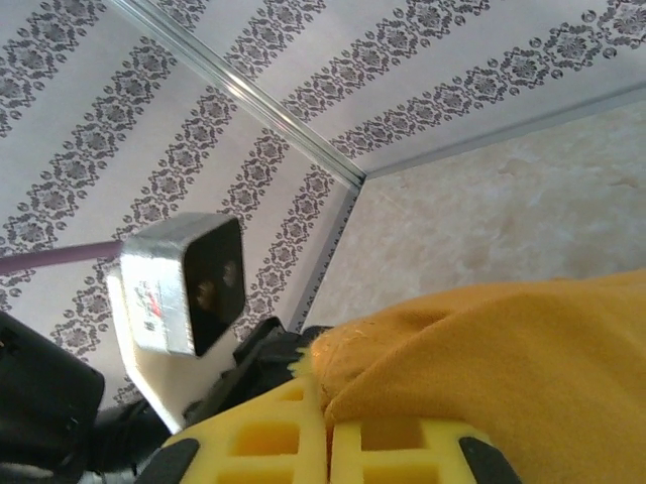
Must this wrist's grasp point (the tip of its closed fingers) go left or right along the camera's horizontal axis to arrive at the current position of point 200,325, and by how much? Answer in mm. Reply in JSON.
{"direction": "left", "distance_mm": 42}

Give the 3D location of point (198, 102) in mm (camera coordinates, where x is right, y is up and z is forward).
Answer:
(-239, 276, 758)

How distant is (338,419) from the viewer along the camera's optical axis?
2.74 inches

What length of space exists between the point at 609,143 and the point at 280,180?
0.579 metres

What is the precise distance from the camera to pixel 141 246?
0.123m

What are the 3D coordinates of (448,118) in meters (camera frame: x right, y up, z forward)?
(0.209, 0.214, 0.660)

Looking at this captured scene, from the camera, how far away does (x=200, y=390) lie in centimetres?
16.0

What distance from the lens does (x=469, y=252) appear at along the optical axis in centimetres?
53.4

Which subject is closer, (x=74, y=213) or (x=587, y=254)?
(x=587, y=254)

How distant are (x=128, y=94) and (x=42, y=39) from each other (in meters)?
0.138

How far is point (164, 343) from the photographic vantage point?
130mm

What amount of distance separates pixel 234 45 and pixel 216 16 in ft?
0.190

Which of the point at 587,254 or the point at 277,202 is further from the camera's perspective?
the point at 277,202

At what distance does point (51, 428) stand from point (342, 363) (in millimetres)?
143

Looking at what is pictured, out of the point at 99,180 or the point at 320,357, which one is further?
the point at 99,180

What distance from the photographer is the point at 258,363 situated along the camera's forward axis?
0.524ft

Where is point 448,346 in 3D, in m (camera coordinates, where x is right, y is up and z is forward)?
(0.024, -0.019, 0.077)

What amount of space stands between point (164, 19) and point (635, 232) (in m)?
0.777

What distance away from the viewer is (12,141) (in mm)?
601

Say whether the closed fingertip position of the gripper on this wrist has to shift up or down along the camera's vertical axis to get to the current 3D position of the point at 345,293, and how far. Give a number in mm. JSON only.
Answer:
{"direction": "down", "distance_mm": 50}

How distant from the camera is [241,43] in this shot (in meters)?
0.698

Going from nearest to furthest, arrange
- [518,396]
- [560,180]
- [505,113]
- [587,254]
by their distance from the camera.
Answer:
[518,396]
[587,254]
[560,180]
[505,113]

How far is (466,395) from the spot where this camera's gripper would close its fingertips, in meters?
0.034

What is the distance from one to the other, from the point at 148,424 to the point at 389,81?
24.14 inches

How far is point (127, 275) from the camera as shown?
12.5cm

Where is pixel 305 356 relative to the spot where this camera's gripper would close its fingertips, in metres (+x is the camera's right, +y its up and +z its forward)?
(-0.008, -0.008, 0.062)

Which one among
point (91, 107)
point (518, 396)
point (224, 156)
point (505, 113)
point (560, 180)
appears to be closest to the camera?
point (518, 396)
